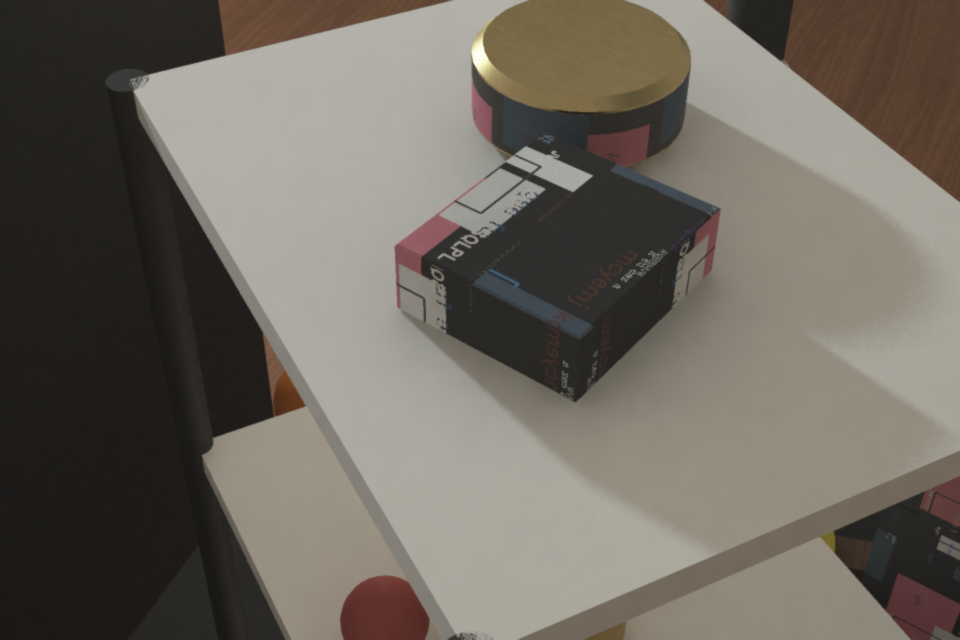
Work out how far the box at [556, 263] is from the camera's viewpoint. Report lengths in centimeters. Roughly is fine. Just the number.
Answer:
45
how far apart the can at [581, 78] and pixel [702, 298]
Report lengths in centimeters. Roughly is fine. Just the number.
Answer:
10
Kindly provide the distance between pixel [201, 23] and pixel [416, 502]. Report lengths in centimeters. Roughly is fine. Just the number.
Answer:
100
